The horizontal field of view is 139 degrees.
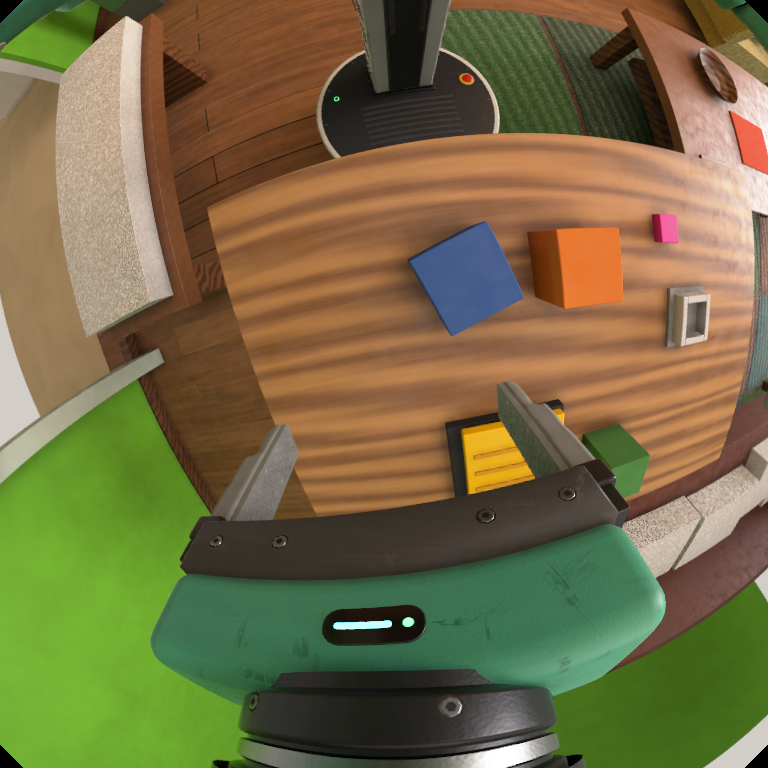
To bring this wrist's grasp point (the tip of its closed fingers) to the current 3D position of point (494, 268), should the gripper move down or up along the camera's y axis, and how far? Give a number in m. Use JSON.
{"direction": "up", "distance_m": 0.149}

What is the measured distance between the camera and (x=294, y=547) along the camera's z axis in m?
0.068

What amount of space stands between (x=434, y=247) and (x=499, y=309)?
0.337ft

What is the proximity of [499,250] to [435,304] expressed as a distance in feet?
0.318

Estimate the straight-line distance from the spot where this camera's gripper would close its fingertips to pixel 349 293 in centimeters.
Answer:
30.3

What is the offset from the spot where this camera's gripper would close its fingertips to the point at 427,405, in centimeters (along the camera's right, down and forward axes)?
(6.3, 1.4, 32.6)

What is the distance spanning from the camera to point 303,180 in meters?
0.362

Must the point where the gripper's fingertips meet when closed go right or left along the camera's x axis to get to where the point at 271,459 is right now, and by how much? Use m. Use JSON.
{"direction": "left", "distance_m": 0.056}

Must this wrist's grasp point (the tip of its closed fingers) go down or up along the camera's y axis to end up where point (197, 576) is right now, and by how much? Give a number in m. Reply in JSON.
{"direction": "down", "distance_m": 0.029}

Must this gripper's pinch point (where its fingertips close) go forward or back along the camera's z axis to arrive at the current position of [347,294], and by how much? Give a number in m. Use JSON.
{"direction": "forward", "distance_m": 0.262}

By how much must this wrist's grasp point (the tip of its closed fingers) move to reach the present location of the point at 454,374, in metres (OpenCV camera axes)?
(0.101, -0.034, 0.303)

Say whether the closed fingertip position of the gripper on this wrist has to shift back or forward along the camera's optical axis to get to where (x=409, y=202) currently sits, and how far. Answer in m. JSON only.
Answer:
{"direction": "forward", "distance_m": 0.208}

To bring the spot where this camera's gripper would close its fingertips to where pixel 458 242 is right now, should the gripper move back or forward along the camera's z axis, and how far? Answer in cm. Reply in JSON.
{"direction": "forward", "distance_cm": 15.2}

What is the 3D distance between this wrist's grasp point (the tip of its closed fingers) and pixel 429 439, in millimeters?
365

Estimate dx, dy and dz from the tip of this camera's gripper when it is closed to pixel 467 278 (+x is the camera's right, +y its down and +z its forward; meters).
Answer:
(0.088, -0.137, 0.168)

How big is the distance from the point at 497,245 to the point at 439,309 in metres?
0.100

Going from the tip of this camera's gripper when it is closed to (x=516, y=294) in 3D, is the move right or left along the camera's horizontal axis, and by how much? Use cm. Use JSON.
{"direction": "right", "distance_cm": 14.8}

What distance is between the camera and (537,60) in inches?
28.32

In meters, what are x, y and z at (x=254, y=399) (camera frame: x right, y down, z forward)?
(-0.619, 0.074, 1.432)

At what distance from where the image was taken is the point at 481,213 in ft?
1.220
